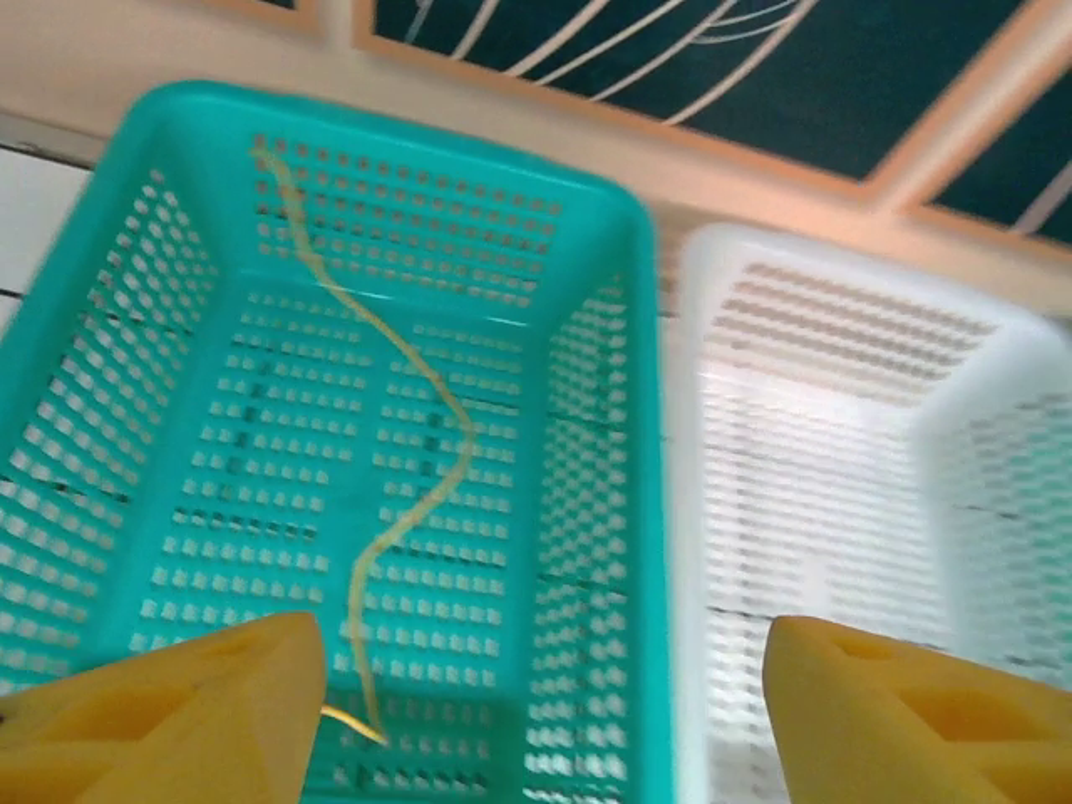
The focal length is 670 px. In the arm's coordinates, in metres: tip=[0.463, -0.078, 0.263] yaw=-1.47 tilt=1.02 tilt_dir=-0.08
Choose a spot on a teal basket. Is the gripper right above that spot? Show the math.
Teal basket: pixel (213, 434)
Going straight down, the gripper lands at: (388, 745)
Offset right in the image ≈ -0.107 m
Offset up in the image ≈ 0.144 m
Image right, in the arm's axes = (cos(yaw), sin(yaw)) = (cos(-1.47), sin(-1.47)) = (0.101, -0.995)
Image up, in the arm's axes = (-sin(yaw), cos(yaw)) = (0.995, 0.101)
Move = offset right · image right + offset up · image up = -0.107 · (0.101, -0.995) + 0.144 · (0.995, 0.101) = (0.132, 0.121) m
Target = tip + move = (0.463, -0.078) + (0.132, 0.121) = (0.595, 0.043) m
Length of the move = √(0.132² + 0.121²) = 0.179 m
Lined up (within 0.02 m)? 0.179 ≥ 0.02, so no
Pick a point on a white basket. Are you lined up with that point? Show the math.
White basket: pixel (873, 411)
Going straight down, the gripper lands at: (388, 745)
Offset right in the image ≈ 0.311 m
Offset up in the image ≈ 0.214 m
Image right, in the arm's axes = (cos(yaw), sin(yaw)) = (cos(-1.47), sin(-1.47)) = (0.101, -0.995)
Image up, in the arm's axes = (-sin(yaw), cos(yaw)) = (0.995, 0.101)
Move = offset right · image right + offset up · image up = 0.311 · (0.101, -0.995) + 0.214 · (0.995, 0.101) = (0.244, -0.288) m
Target = tip + move = (0.463, -0.078) + (0.244, -0.288) = (0.707, -0.366) m
Length of the move = √(0.244² + (-0.288)²) = 0.377 m
Lined up (within 0.02 m)? 0.377 ≥ 0.02, so no
